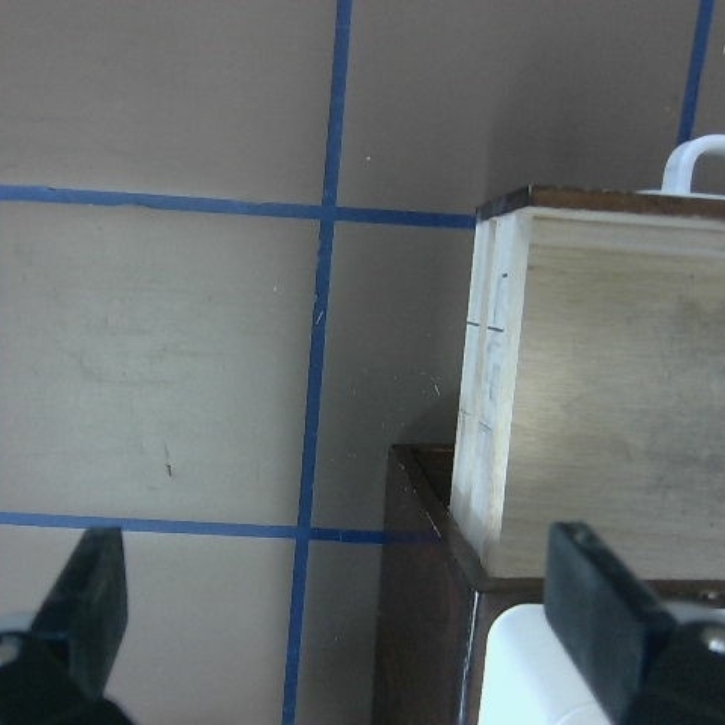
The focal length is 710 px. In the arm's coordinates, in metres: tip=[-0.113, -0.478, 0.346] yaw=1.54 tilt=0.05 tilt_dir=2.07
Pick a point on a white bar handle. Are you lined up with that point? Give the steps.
White bar handle: pixel (691, 150)
Where the gripper would land: (293, 326)
Error right in the picture ≈ 0.189 m
Error up in the picture ≈ 0.103 m
Picture right, in the arm's axes = (cos(yaw), sin(yaw)) = (cos(1.54), sin(1.54)) = (0.031, 1.000)
Picture up, in the arm's axes = (-sin(yaw), cos(yaw)) = (-1.000, 0.031)
Move = error right × picture right + error up × picture up = 0.189 × (0.031, 1.000) + 0.103 × (-1.000, 0.031) = (-0.097, 0.192) m
New position = tip + move = (-0.113, -0.478) + (-0.097, 0.192) = (-0.210, -0.286) m
Distance to move = √((-0.097)² + 0.192²) = 0.215 m
Lined up (within 0.02 m)? 0.215 ≥ 0.02, so no
